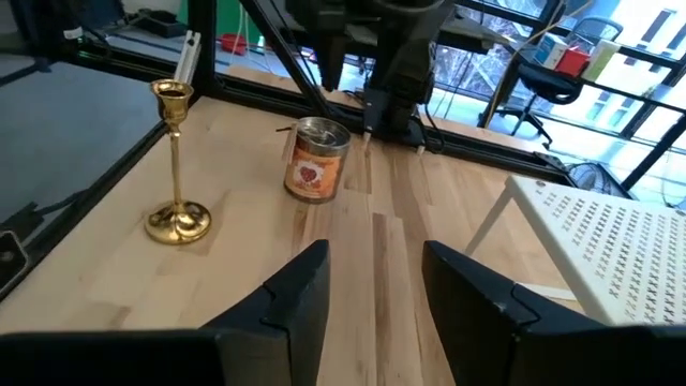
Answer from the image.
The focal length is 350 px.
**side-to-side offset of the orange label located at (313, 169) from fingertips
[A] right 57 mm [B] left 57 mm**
B

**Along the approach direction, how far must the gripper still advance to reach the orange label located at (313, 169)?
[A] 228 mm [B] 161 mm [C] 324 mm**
C

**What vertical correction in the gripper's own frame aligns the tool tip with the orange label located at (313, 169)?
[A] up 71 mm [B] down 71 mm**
B

